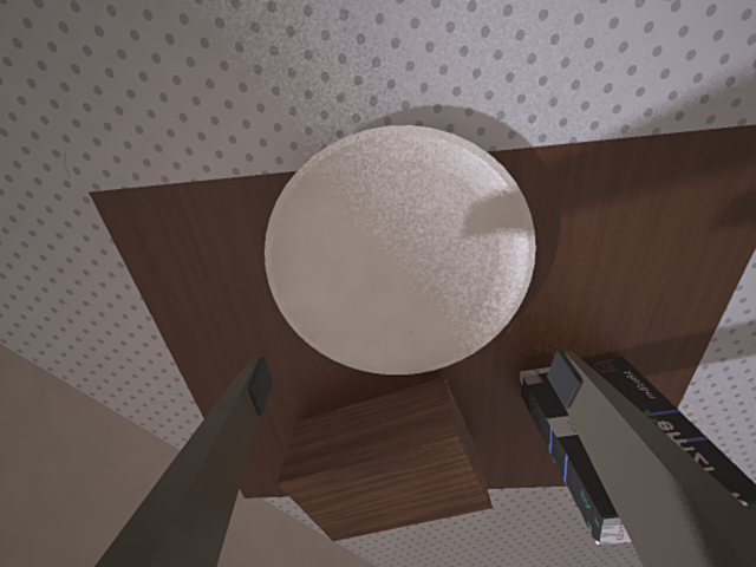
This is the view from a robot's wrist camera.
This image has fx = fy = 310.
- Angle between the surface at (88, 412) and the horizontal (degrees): 90
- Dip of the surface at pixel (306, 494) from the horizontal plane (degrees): 0
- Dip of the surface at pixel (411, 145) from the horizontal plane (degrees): 29
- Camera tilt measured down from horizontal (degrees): 63
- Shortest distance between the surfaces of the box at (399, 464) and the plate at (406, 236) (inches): 0.7
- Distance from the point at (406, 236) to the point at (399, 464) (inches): 5.1
